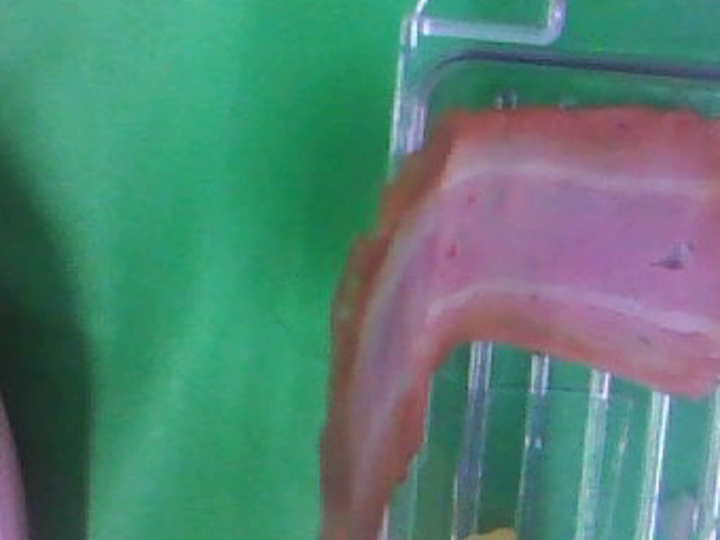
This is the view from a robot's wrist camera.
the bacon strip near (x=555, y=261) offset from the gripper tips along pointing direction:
6.5 cm
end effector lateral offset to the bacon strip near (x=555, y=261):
3.2 cm right
